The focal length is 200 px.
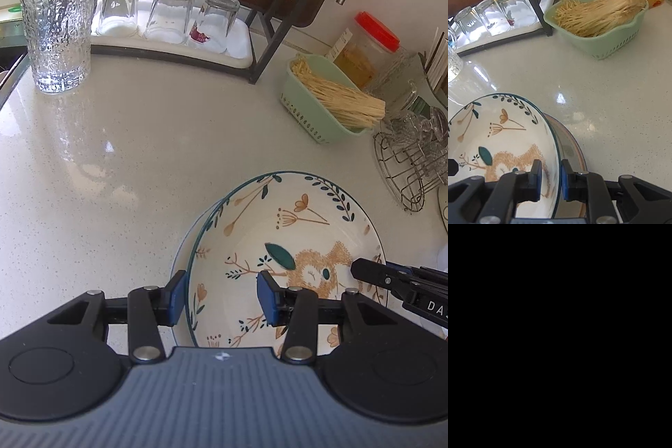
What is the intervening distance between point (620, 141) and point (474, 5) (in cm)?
43.2

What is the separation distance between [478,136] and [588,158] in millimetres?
125

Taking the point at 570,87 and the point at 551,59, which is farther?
the point at 551,59

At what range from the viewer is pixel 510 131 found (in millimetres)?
192

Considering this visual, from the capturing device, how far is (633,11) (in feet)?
0.717

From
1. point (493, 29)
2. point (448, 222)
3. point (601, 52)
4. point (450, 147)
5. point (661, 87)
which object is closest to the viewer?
point (448, 222)

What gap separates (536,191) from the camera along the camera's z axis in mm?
92

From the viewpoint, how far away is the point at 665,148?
19.3cm

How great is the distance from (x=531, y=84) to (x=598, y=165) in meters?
0.165

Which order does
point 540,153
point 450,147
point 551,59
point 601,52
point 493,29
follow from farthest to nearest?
point 493,29 → point 551,59 → point 601,52 → point 450,147 → point 540,153

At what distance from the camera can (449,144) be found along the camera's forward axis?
0.653 ft

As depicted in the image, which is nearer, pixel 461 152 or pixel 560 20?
pixel 461 152

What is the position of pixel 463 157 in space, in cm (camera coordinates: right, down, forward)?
(-10.9, 5.1, 20.1)

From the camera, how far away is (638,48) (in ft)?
0.906

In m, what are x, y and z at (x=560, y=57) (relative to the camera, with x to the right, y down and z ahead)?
(0.001, -0.090, 0.317)

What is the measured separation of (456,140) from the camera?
0.202 meters

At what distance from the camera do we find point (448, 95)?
1.237 feet

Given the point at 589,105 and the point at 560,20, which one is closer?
the point at 589,105

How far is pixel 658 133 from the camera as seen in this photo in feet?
0.671

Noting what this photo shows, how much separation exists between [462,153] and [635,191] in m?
0.192

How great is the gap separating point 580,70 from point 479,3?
0.998 ft

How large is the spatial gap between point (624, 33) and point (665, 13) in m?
0.147

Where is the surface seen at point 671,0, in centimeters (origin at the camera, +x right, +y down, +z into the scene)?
(22.2, -21.8, 29.8)
